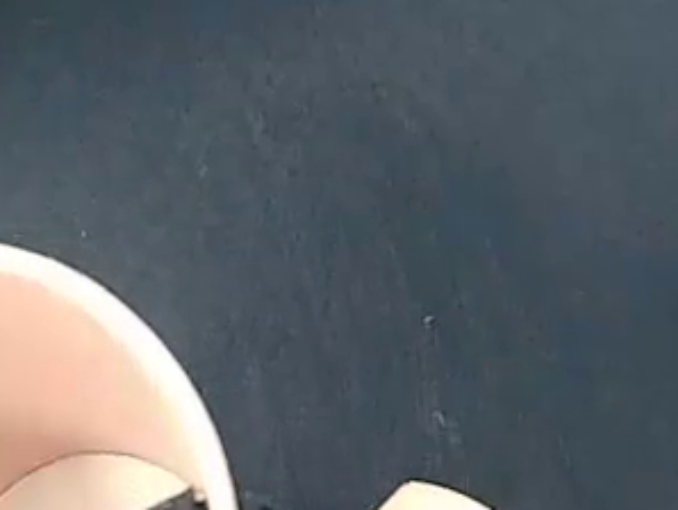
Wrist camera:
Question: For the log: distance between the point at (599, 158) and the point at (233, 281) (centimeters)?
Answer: 9.0 cm

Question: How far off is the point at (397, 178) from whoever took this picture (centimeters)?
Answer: 24.7 cm

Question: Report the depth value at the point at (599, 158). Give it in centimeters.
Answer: 24.6 cm

